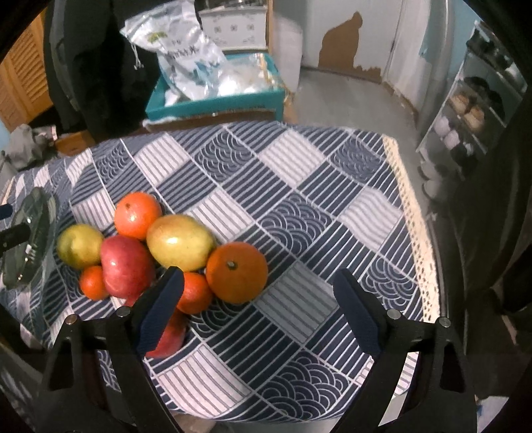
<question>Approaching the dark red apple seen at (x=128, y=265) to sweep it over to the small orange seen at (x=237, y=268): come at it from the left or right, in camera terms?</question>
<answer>Left</answer>
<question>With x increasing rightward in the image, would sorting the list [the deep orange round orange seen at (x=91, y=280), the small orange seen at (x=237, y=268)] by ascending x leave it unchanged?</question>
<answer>Yes</answer>
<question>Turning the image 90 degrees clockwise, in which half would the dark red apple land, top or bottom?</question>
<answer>Top</answer>
